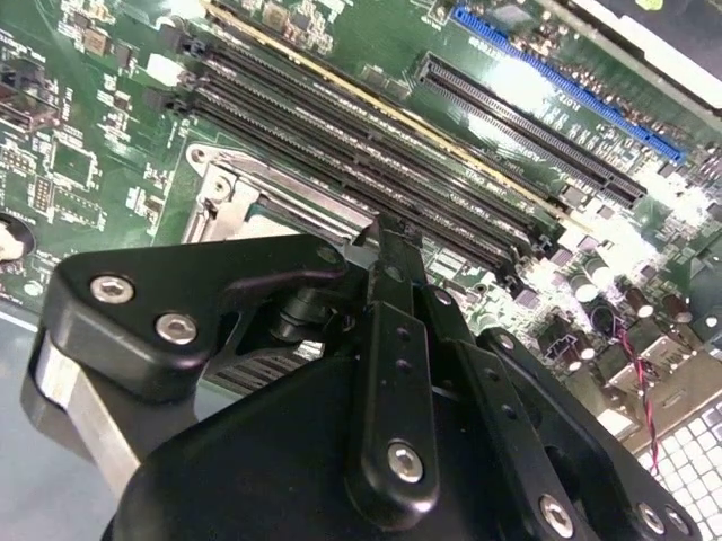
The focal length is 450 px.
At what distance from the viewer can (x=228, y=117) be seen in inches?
6.29

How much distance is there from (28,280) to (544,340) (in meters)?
0.240

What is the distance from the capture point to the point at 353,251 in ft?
0.427

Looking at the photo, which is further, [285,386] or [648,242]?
[648,242]

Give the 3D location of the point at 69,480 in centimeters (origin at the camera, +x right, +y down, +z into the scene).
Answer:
(-16.2, 11.9, 24.7)

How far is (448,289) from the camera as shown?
186 mm

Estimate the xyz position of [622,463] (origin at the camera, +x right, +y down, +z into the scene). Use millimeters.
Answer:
(52, 39, 88)

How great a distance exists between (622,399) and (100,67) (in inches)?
9.61

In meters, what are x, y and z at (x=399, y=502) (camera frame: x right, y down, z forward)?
(0.005, 0.030, 0.058)

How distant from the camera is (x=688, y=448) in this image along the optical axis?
16.6 centimetres

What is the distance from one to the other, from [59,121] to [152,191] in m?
0.041

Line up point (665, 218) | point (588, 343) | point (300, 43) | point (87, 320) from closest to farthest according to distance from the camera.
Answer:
point (87, 320), point (300, 43), point (665, 218), point (588, 343)

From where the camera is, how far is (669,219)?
0.168 metres

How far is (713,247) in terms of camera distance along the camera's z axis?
0.561 feet

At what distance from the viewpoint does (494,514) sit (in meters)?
0.068

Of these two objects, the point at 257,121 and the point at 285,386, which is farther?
the point at 257,121

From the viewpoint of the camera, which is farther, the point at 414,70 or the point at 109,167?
the point at 109,167

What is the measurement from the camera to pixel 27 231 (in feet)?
0.638

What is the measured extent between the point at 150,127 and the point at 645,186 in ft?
0.607

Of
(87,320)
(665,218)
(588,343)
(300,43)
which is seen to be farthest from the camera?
(588,343)

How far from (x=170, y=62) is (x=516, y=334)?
0.564 ft

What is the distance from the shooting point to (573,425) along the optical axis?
9.6cm

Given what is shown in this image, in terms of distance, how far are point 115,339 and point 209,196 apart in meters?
0.118
